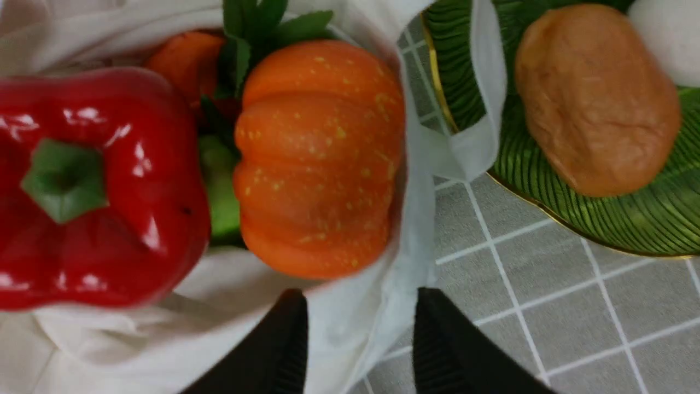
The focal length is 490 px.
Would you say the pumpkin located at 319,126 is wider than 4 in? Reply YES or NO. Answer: NO
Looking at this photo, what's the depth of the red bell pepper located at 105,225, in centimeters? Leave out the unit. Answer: 15.3
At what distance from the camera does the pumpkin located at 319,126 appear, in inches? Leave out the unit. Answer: 6.1
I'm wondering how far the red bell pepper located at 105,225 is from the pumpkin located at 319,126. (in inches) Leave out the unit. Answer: 2.9
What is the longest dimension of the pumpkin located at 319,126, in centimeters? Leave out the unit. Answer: 8.2
